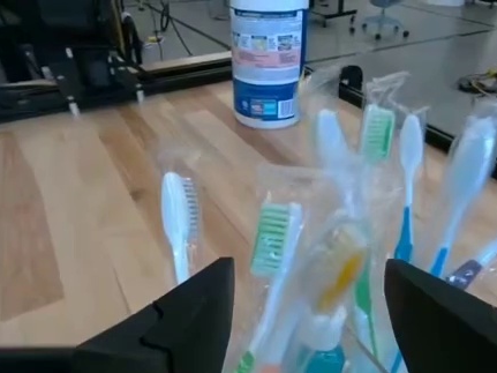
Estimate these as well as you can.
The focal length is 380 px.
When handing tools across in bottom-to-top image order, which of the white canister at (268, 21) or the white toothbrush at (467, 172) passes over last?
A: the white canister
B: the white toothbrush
A
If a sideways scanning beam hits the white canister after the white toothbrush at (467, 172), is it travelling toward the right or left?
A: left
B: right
A
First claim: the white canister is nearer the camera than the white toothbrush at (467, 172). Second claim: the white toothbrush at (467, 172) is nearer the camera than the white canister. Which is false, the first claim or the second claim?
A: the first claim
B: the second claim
A
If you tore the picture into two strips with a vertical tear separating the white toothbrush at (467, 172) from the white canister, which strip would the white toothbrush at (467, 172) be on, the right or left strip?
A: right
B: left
A
